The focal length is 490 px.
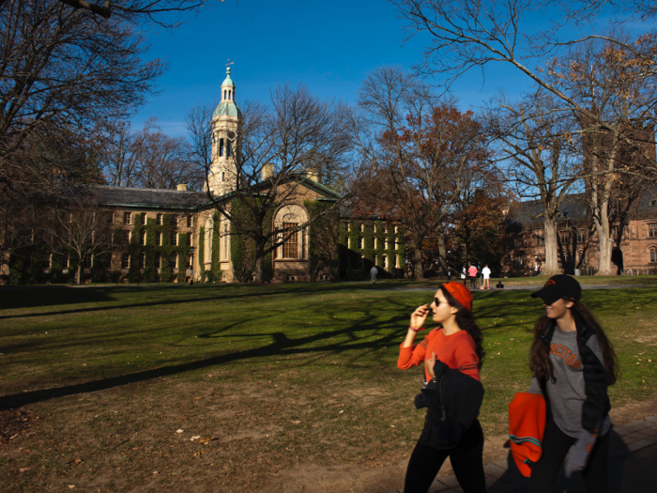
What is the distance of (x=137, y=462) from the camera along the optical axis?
4.56 meters

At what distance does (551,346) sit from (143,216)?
193 feet

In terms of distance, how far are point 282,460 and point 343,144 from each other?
3113 cm

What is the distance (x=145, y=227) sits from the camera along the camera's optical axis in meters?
57.2

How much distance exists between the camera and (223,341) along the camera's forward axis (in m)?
11.5

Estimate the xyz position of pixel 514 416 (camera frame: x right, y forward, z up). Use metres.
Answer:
(1.18, 3.08, -1.08)

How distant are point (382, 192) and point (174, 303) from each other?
23.9 m

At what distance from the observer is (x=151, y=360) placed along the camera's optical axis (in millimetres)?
9398

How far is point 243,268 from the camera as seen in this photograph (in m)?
43.6

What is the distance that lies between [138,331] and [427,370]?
11815 mm

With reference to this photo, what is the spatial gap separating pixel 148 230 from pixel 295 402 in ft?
180

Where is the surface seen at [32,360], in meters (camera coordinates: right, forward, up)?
(-5.71, 9.38, -2.19)

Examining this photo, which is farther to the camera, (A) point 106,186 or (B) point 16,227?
(A) point 106,186

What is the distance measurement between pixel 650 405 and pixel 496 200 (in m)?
43.8

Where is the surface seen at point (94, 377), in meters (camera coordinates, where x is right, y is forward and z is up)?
(-3.79, 7.87, -2.13)

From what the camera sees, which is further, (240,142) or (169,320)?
(240,142)

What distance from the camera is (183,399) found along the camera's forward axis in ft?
21.8

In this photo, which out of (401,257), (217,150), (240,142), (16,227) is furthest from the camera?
(401,257)

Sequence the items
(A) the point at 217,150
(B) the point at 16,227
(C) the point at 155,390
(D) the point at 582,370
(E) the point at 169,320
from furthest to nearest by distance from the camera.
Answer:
(A) the point at 217,150, (B) the point at 16,227, (E) the point at 169,320, (C) the point at 155,390, (D) the point at 582,370

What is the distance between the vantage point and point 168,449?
4.88 m

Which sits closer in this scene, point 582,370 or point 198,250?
point 582,370

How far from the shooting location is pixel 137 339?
12.0 metres

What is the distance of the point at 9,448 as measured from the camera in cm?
483
